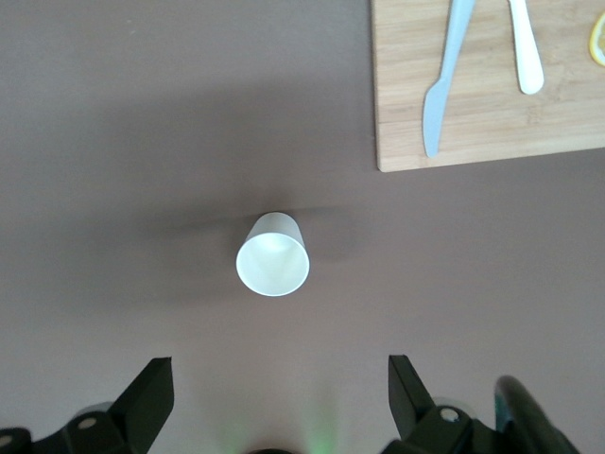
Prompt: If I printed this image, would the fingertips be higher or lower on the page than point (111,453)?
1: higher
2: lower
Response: 1

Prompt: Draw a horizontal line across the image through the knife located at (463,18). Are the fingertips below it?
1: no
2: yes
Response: 2

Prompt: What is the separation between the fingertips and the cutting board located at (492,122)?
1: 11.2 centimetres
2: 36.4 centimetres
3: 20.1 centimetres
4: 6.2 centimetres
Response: 2

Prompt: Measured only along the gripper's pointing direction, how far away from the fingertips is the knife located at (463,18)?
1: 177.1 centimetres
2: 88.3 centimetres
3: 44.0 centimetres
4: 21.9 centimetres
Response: 4

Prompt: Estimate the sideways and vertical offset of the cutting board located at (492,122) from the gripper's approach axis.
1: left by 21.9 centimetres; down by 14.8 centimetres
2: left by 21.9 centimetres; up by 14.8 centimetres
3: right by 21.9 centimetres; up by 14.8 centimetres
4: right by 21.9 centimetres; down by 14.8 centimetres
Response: 3

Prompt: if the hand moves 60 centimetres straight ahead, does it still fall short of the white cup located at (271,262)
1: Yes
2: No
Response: 2

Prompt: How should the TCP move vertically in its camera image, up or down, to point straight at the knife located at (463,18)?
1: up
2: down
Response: 1

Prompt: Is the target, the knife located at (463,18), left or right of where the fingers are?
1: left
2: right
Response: 2

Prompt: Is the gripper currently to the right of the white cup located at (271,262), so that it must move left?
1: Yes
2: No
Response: 1

